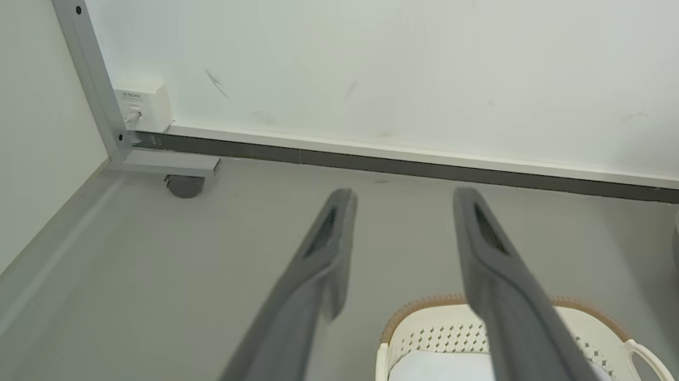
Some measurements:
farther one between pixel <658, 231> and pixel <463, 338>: Pixel <658, 231>
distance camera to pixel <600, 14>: 23.6 inches
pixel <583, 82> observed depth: 26.8 inches
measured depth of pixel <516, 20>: 24.9 inches
